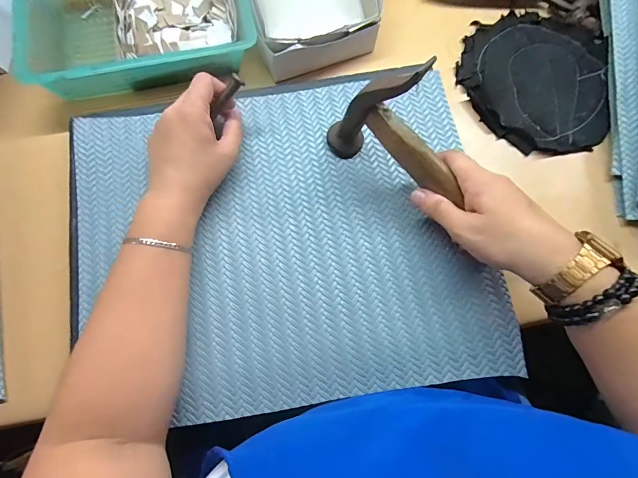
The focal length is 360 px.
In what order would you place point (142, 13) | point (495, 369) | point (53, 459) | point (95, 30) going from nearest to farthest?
point (53, 459), point (495, 369), point (142, 13), point (95, 30)

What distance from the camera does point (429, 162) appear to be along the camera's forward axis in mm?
323

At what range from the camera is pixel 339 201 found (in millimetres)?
370

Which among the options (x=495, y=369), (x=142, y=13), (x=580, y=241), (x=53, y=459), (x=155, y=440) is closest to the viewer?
(x=53, y=459)

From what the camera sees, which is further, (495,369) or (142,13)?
(142,13)

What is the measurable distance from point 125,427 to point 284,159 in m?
0.271

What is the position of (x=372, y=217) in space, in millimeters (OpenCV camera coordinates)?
(51, -22, 368)

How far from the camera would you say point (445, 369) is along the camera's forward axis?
0.339m

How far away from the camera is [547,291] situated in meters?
0.289

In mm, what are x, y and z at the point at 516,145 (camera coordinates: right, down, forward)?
(214, -103, 422)

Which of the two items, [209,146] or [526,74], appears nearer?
[209,146]

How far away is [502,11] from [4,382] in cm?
67.0

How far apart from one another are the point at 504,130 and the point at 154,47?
0.393m

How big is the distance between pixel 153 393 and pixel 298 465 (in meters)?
0.141

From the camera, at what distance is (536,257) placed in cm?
28.5

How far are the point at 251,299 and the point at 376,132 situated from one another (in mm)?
189

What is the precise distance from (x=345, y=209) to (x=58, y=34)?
0.402 meters

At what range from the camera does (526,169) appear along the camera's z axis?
0.425 m

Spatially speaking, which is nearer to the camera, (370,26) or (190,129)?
(190,129)

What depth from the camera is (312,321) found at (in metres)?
0.335

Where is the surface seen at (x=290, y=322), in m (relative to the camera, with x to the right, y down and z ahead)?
(-0.027, 0.077, 0.333)

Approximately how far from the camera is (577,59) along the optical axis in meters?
0.452

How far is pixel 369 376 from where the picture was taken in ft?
1.087
